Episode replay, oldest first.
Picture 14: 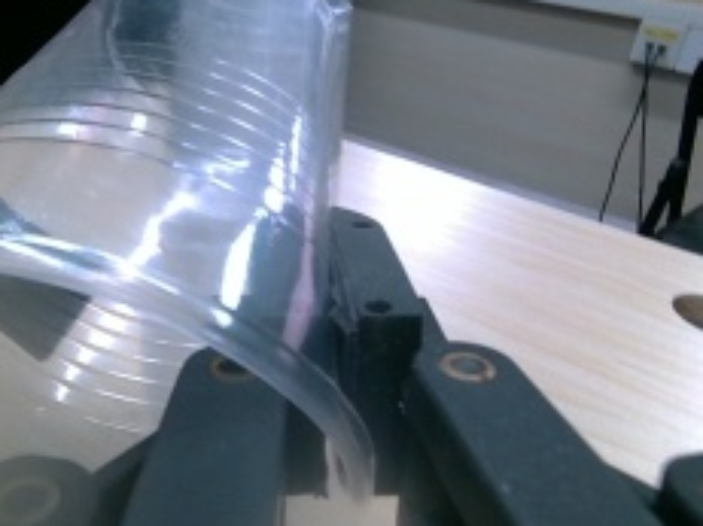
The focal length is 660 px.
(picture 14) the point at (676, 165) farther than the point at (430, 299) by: 71 centimeters.
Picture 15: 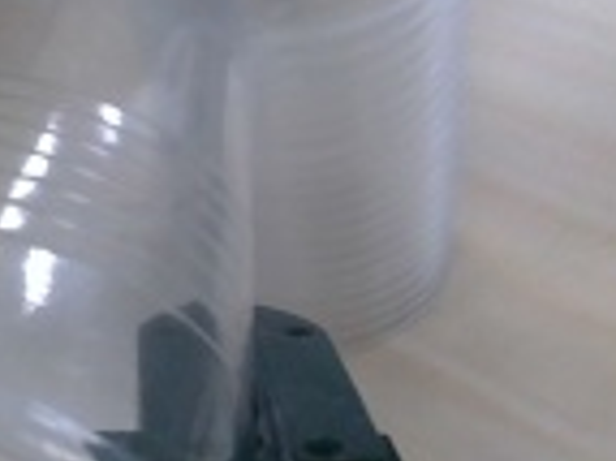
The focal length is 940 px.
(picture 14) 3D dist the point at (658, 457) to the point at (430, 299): 14 centimeters.
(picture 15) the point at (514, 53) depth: 33 centimeters.
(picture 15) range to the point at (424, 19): 20 centimeters.
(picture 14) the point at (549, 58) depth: 148 centimeters.
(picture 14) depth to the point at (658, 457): 32 centimeters.
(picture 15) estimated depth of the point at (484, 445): 22 centimeters.
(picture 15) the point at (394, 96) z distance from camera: 20 centimeters.
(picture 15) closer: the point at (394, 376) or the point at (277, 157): The point at (277, 157).
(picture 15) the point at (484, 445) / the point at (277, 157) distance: 8 centimeters.
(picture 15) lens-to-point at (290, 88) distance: 19 centimeters.
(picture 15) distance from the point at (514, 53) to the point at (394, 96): 14 centimeters.
